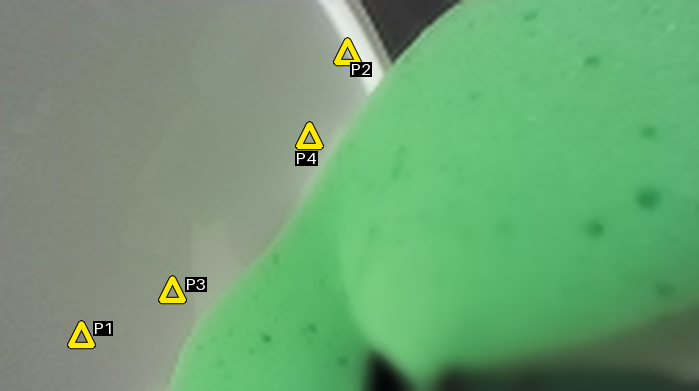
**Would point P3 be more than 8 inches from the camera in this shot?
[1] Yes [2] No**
[1] Yes

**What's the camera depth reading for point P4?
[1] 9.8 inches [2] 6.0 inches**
[1] 9.8 inches

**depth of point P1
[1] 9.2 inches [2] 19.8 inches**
[1] 9.2 inches

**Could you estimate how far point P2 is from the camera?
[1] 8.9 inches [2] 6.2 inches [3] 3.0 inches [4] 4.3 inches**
[1] 8.9 inches

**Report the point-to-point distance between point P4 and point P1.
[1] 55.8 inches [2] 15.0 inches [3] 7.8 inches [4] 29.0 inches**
[3] 7.8 inches

